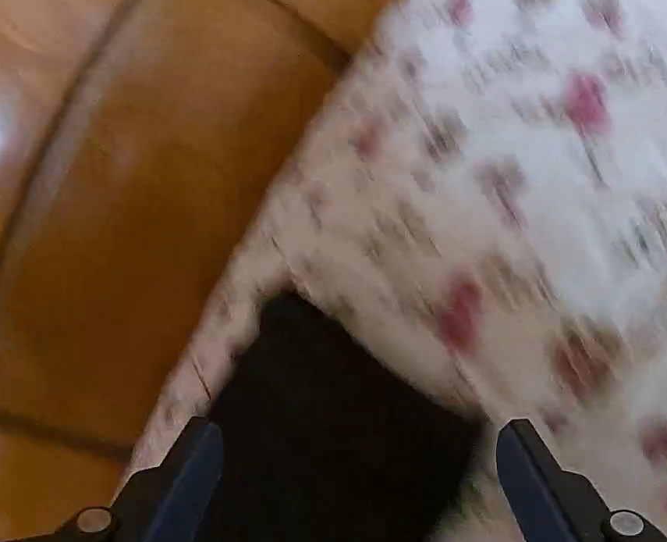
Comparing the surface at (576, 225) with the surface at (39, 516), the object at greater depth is the surface at (39, 516).
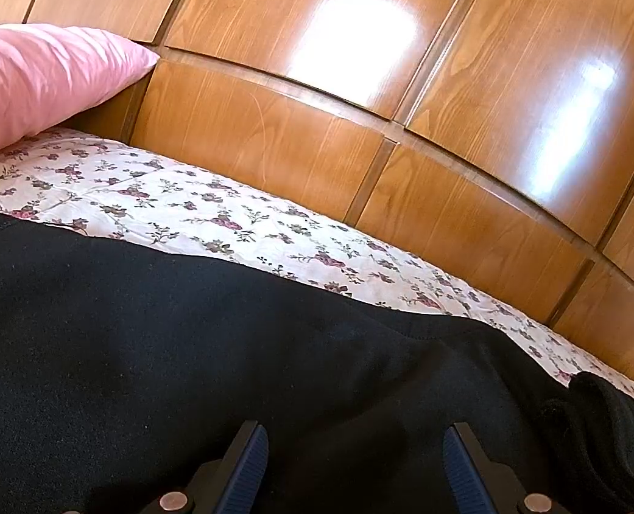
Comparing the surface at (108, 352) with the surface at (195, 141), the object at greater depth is the surface at (195, 141).
